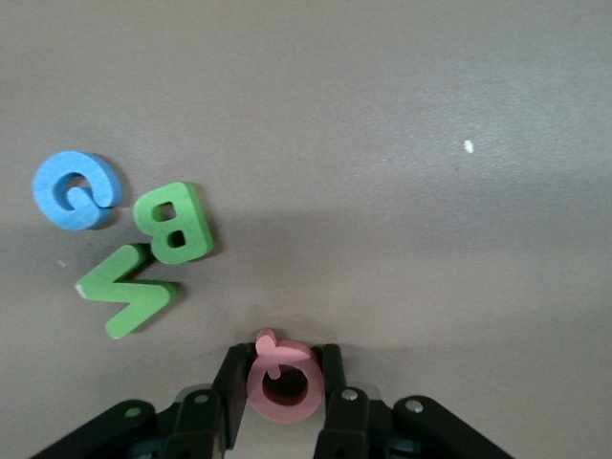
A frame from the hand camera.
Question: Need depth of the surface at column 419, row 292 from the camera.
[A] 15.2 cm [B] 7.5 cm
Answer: A

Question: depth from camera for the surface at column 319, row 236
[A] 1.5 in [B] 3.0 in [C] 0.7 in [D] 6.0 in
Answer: D

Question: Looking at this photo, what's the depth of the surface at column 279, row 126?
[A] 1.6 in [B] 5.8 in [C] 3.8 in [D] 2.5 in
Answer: B

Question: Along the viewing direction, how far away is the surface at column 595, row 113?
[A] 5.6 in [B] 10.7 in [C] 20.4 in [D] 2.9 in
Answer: A

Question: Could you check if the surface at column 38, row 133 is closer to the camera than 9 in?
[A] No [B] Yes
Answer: B

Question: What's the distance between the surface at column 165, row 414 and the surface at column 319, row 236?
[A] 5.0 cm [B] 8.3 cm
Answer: B

